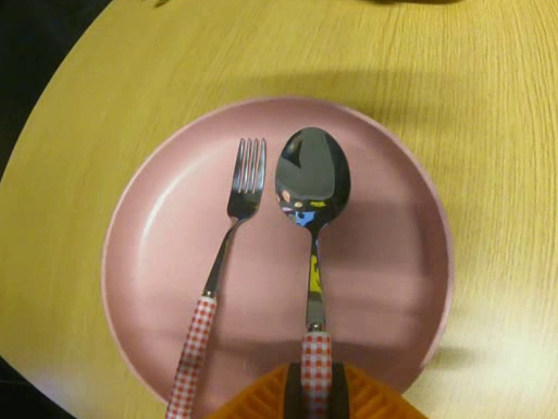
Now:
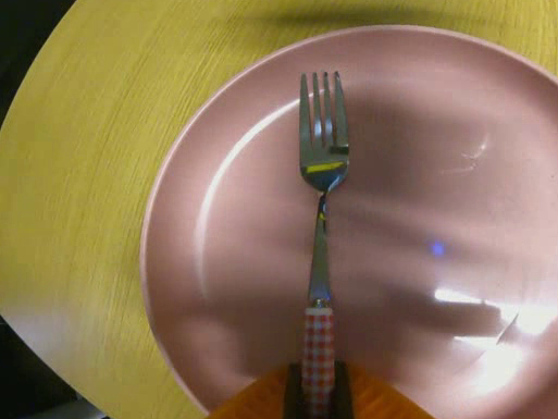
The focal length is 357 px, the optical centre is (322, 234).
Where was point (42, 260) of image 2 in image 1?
[36, 305]
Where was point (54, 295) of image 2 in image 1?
[46, 331]
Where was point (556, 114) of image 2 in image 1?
[360, 139]
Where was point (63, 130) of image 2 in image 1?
[45, 205]
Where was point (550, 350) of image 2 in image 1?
[397, 320]
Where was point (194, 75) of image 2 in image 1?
[130, 158]
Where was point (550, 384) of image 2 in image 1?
[405, 349]
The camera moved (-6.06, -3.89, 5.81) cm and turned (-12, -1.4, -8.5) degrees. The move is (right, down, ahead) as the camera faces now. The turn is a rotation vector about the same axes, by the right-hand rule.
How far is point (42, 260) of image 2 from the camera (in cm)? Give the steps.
Match in image 1: (36, 305)
Lens distortion: too large to triangulate
Estimated depth ≈ 20.2 cm
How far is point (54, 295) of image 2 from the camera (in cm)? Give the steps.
Match in image 1: (46, 331)
Lens distortion: too large to triangulate
Estimated depth ≈ 19.7 cm
